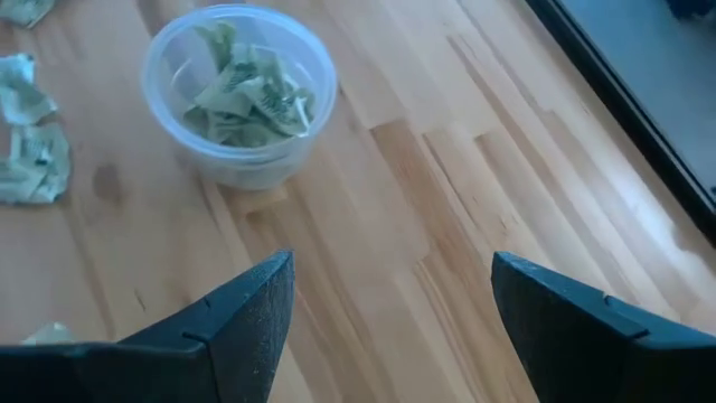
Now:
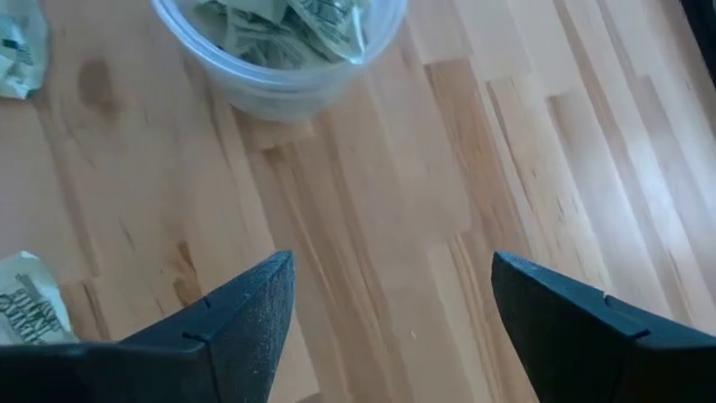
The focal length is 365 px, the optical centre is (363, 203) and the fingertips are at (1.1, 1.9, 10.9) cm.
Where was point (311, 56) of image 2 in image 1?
[273, 135]
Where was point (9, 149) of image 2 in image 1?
[39, 243]
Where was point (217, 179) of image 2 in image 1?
[211, 244]
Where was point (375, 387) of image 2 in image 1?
out of view
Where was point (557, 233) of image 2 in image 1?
[505, 247]
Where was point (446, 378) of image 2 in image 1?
[432, 390]
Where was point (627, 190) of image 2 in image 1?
[557, 203]
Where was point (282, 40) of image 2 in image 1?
[251, 127]
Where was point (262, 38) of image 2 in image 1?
[236, 128]
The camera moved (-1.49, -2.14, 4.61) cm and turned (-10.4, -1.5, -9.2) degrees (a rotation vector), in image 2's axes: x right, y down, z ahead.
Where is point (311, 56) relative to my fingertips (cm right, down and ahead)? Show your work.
Match in image 1: (273, 135)
Lens distortion: small
Without the rotation = (273, 135) rotated by (10.4, 1.5, 9.2) degrees = (296, 50)
Disparity in x = 296 − 311 = -15 px
Pixels from centre = 296 − 363 = -67 px
Depth = (focal length × move right − pixels from centre × move ahead) ÷ disparity = (365 × (-1.49) − (-67) × 4.61) ÷ (-15) = (-543.85 − (-308.87)) ÷ (-15) = -234.98 ÷ (-15) = 15.7 cm
Right of the camera = (x − centre x) × depth ÷ focal length = (311 − 363) × 15.7 ÷ 365 = -2.2 cm
Down from the camera = (y − centre y) × depth ÷ focal length = (56 − 203) × 15.7 ÷ 365 = -6.3 cm
From the fingertips = (right, down, depth) − fingertips = (-2.2, -6.3, 15.7) − (1.1, 1.9, 10.9) = (-3.3, -8.2, 4.8) cm
Is that point where the fingertips would close? no
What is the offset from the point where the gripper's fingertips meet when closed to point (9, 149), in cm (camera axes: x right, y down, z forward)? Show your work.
Match in image 1: (39, 243)
Lens distortion: small
Without the rotation = (39, 243) rotated by (10.4, 1.5, 9.2) degrees = (56, 126)
Disparity in x = 56 − 9 = 47 px
Pixels from centre = 56 − 363 = -307 px
Depth = (focal length × move right − pixels from centre × move ahead) ÷ disparity = (365 × (-1.49) − (-307) × 4.61) ÷ 47 = (-543.85 − (-1415.27)) ÷ 47 = 871.42 ÷ 47 = 18.5 cm
Right of the camera ≈ -18.2 cm
Down from the camera ≈ -2.8 cm
From the fingertips = (right, down, depth) − fingertips = (-18.2, -2.8, 18.5) − (1.1, 1.9, 10.9) = (-19.3, -4.7, 7.6) cm
Is that point where the fingertips would close? no
